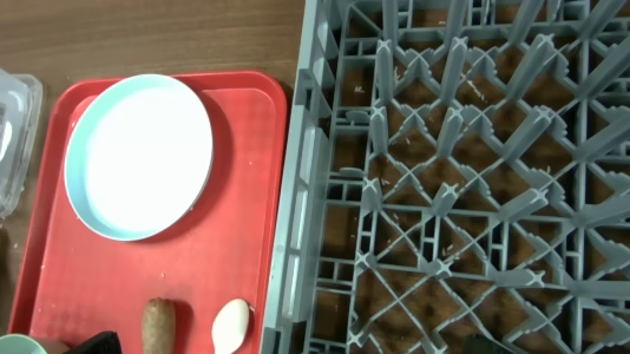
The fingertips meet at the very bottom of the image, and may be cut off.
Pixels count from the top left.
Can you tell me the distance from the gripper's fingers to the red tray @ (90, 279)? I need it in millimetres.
392 mm away.
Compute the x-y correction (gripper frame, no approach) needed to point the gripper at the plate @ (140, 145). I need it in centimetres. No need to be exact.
It's 17 cm left and 4 cm down.
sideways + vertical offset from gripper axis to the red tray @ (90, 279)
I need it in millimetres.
Shift 221 mm left and 170 mm down.
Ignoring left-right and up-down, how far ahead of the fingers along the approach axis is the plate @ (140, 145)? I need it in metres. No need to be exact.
Roughly 0.35 m ahead of the tips.
